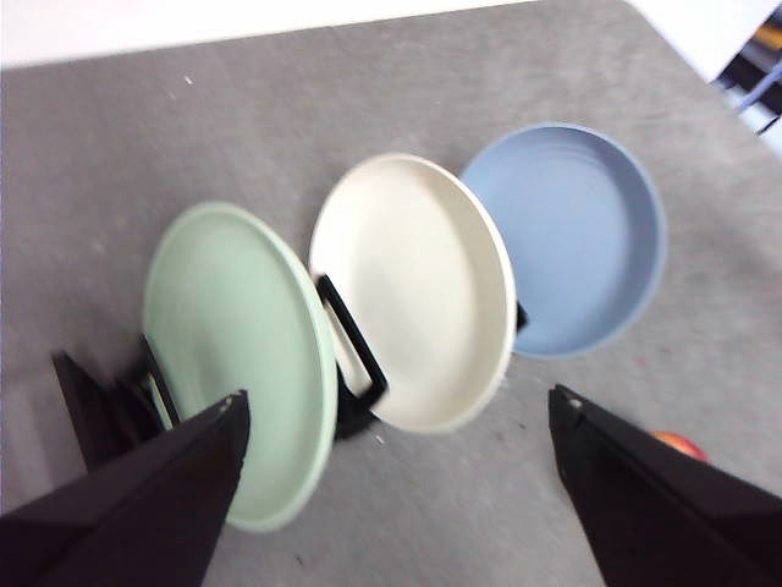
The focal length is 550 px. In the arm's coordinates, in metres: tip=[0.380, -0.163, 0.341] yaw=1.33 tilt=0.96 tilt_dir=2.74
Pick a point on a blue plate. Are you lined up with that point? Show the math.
Blue plate: at (571, 201)
Going straight down, the gripper lands at: (297, 580)
Error right in the image ≈ 0.195 m
Error up in the image ≈ 0.281 m
Image right, in the arm's axes = (cos(yaw), sin(yaw)) = (cos(1.33), sin(1.33)) = (0.238, 0.971)
Image up, in the arm's axes = (-sin(yaw), cos(yaw)) = (-0.971, 0.238)
Move = error right * image right + error up * image up = 0.195 * (0.238, 0.971) + 0.281 * (-0.971, 0.238) = (-0.226, 0.256) m
Goal = tip + move = (0.380, -0.163) + (-0.226, 0.256) = (0.154, 0.093) m
Distance to move = sqrt((-0.226)^2 + 0.256^2) = 0.341 m
Lined up (within 0.02 m)? 0.341 >= 0.02, so no
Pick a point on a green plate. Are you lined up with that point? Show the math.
Green plate: at (235, 317)
Going straight down, the gripper lands at: (297, 580)
Error right in the image ≈ -0.065 m
Error up in the image ≈ 0.147 m
Image right, in the arm's axes = (cos(yaw), sin(yaw)) = (cos(1.33), sin(1.33)) = (0.238, 0.971)
Image up, in the arm's axes = (-sin(yaw), cos(yaw)) = (-0.971, 0.238)
Move = error right * image right + error up * image up = -0.065 * (0.238, 0.971) + 0.147 * (-0.971, 0.238) = (-0.158, -0.028) m
Goal = tip + move = (0.380, -0.163) + (-0.158, -0.028) = (0.222, -0.191) m
Distance to move = sqrt((-0.158)^2 + (-0.028)^2) = 0.160 m
Lined up (within 0.02 m)? 0.160 >= 0.02, so no
